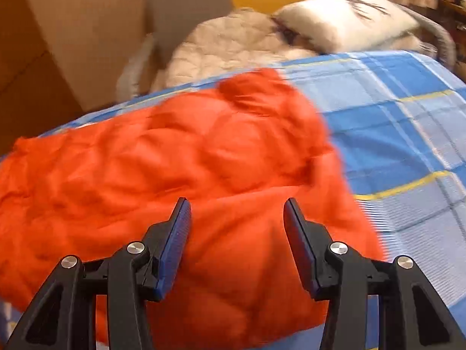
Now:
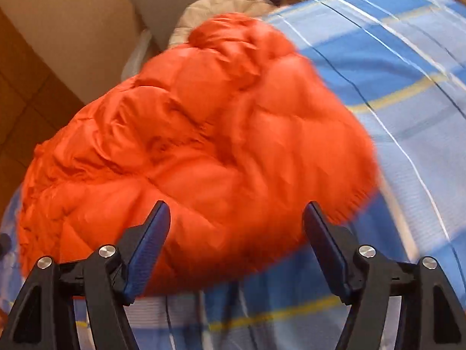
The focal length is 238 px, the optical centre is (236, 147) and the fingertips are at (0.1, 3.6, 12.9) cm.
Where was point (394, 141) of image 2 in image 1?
[393, 232]
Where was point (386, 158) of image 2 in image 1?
[385, 249]
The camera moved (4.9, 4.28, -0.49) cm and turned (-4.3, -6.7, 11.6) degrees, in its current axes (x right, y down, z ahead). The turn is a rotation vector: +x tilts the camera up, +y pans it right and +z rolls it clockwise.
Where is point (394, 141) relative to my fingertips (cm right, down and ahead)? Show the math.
Match in image 1: (393, 232)
Lens distortion: too large to triangulate
Depth by eye ≈ 17.7 cm
Right of the camera ≈ 14.0 cm
Down from the camera ≈ -0.6 cm
From the fingertips = (right, down, depth) − fingertips = (14.0, -0.6, 17.7) − (0.1, 3.6, 12.9) = (13.9, -4.2, 4.8) cm
Between the fingers? no
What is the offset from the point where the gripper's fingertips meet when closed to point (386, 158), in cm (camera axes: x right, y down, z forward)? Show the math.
Match in image 1: (385, 249)
Lens distortion: too large to triangulate
Depth by eye ≈ 17.1 cm
Right of the camera ≈ 12.6 cm
Down from the camera ≈ 0.9 cm
From the fingertips = (right, down, depth) − fingertips = (12.6, 0.9, 17.1) − (0.1, 3.6, 12.9) = (12.5, -2.7, 4.2) cm
Between the fingers? no
